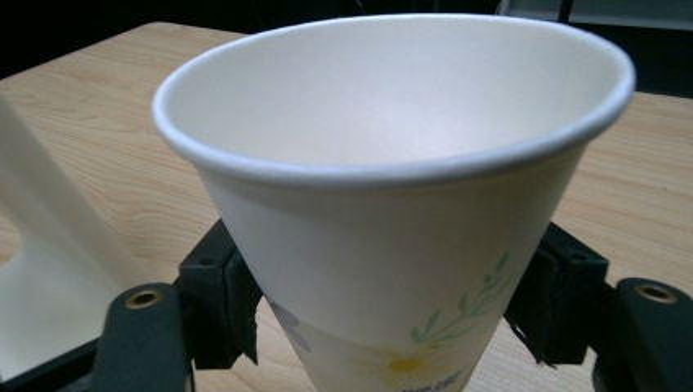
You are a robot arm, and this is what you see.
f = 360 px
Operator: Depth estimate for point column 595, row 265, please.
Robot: 0.07 meters
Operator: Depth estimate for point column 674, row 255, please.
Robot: 0.20 meters
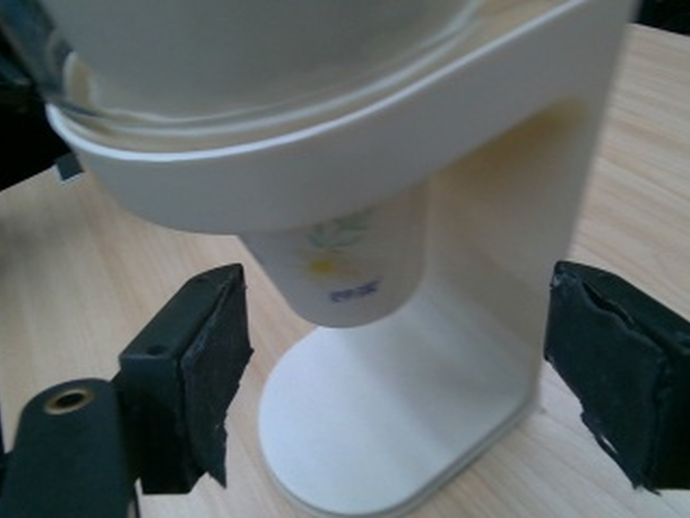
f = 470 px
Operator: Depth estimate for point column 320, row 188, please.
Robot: 0.08 meters
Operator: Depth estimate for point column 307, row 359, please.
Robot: 0.25 meters
